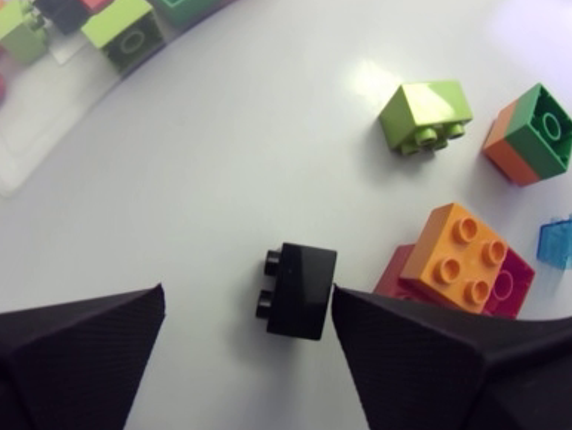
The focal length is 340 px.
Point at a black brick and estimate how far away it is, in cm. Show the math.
Position in the image: (297, 288)
Opposite edges: (287, 335), (303, 244)
Apparent size = √((303 - 287)² + (335 - 244)²) = 92 px
Physical size ≈ 3.0 cm
Distance from the camera = focal length · physical size / apparent size = 340 · 3.0 / 92 = 11.1 cm
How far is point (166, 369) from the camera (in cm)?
13.7
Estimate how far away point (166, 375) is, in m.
0.136
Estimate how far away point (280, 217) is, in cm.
14.4
